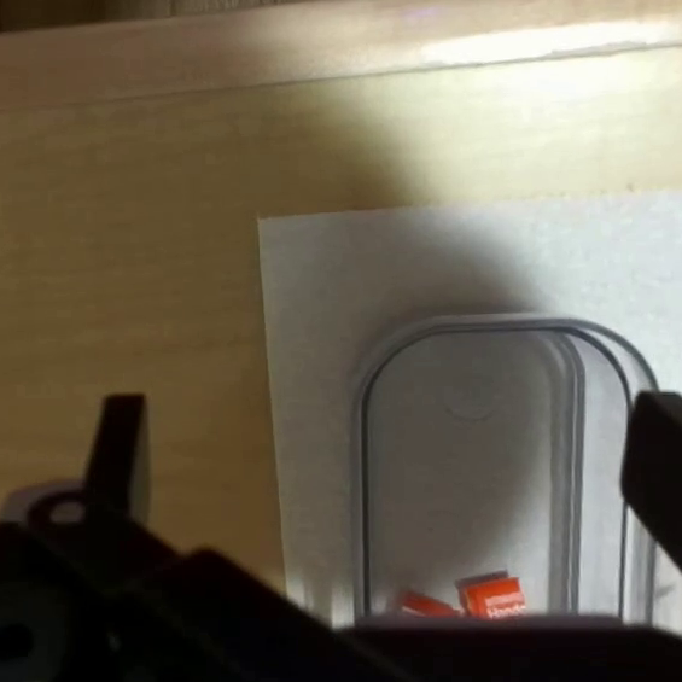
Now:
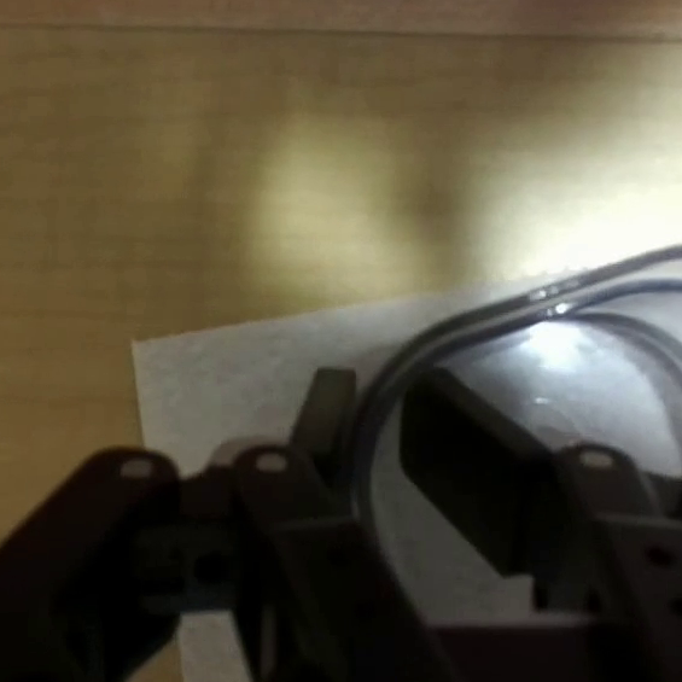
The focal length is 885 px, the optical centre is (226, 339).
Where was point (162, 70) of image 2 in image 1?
[154, 125]
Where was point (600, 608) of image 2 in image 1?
on the gripper
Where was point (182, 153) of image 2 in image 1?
[178, 181]
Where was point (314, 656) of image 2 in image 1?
on the gripper
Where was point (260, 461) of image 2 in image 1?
on the gripper
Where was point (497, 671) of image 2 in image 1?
on the gripper
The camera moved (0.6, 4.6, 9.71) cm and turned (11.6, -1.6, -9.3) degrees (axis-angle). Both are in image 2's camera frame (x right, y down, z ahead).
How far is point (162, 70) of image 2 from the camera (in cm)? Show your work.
In image 1: (154, 125)
Lens distortion: small
Without the rotation = (154, 125) rotated by (-11.6, 1.6, 9.3) degrees = (201, 301)
Disparity in y = 301 − 70 = 231 px
Pixels from centre = 301 − 339 = -38 px
Depth = (focal length × move down − pixels from centre × move ahead) / disparity = (885 × 4.6 − (-38) × 9.71) / 231 = (4071 − (-368.98)) / 231 = 4439.98 / 231 = 19.2 cm
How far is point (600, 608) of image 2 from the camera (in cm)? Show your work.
In image 1: it moves with the camera, so can't triangulate
Estimated depth ≈ 9.3 cm
